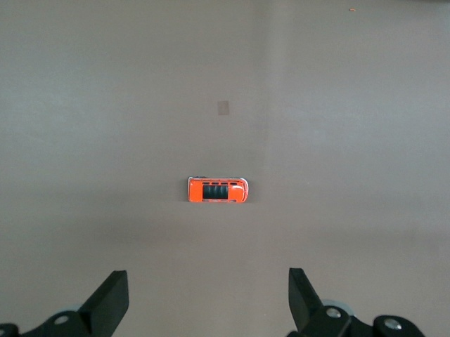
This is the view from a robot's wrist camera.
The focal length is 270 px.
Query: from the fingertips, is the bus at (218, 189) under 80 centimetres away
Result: yes
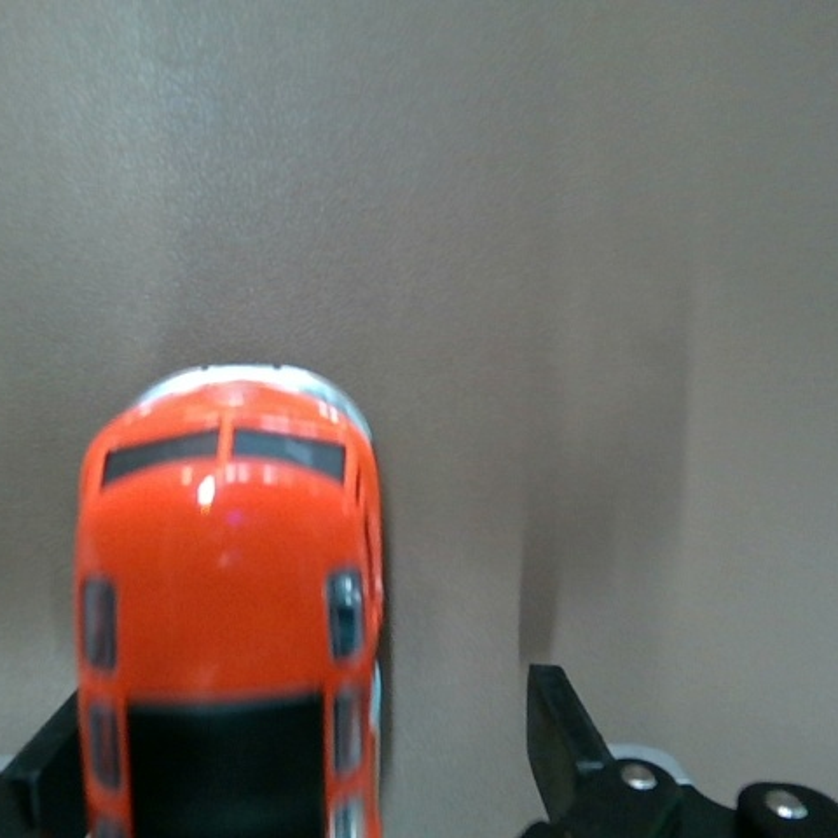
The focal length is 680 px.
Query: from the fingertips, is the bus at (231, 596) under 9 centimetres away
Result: yes
